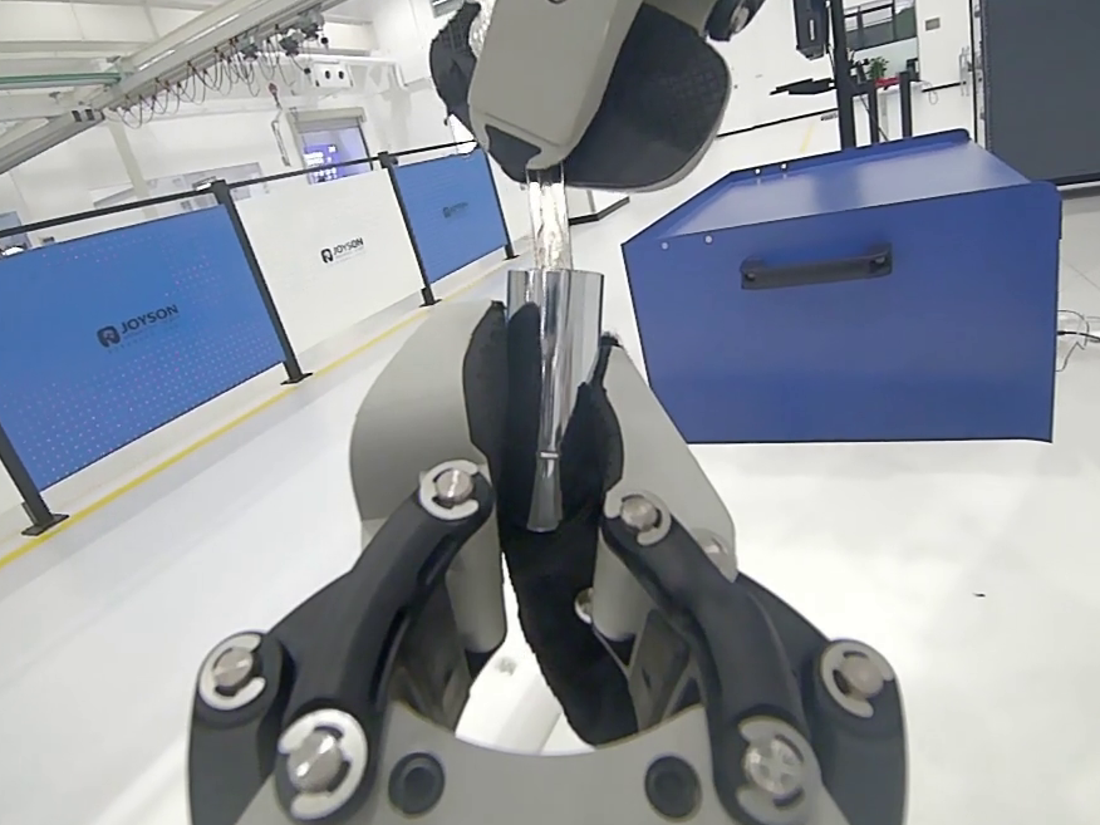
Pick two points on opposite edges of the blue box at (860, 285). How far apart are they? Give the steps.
Actual size ≈ 40.1 cm
Opposite edges: (631, 287), (1056, 285)
Size in pixels = √((1056 − 631)² + (287 − 285)²) = 425 px
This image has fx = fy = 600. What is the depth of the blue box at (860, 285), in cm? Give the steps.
Depth = focal length × actual size / size in pixels = 600 × 40.1 / 425 = 56.6 cm
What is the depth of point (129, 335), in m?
2.807
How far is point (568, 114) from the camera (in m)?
0.103
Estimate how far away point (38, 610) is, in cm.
187.4
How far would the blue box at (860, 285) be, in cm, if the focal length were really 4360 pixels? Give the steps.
Depth = focal length × actual size / size in pixels = 4360 × 40.1 / 425 = 411.4 cm
